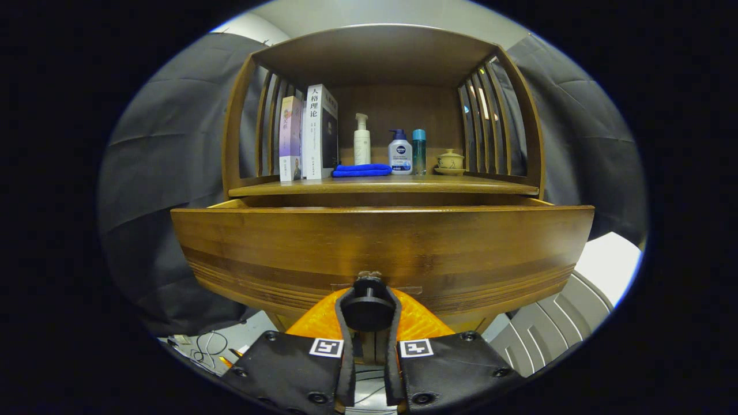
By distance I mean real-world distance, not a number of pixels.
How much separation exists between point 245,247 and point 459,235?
0.619ft

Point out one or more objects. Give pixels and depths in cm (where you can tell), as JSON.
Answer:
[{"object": "countertop shelf", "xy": [403, 185], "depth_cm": 23.8}, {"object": "small lidded ceramic cup", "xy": [450, 161], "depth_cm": 45.1}, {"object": "wooden slatted cabinet", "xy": [380, 69]}, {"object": "wide brown wooden drawer", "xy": [380, 248], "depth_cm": 13.8}, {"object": "round black drawer knob", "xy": [369, 305], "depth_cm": 10.7}, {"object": "folded blue cloth", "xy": [362, 170], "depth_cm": 41.6}]

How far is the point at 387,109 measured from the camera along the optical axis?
50.9 centimetres

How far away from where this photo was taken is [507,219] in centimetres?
12.6

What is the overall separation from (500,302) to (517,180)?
270mm

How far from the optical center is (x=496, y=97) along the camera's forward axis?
27.2 cm

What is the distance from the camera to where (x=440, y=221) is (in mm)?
130

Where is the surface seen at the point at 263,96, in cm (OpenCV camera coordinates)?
(-25.4, -31.6, 29.4)

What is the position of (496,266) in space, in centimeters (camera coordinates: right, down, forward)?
(11.1, 5.3, 13.8)

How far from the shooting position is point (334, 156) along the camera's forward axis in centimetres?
47.5

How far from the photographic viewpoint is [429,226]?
0.132 meters

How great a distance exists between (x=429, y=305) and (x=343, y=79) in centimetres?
66.7

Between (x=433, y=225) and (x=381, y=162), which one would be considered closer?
(x=433, y=225)

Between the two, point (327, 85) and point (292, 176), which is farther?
point (327, 85)

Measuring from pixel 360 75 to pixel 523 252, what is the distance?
0.626 meters

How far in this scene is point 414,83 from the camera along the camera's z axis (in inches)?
18.24

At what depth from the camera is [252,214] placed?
139mm

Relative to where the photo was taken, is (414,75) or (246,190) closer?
(246,190)
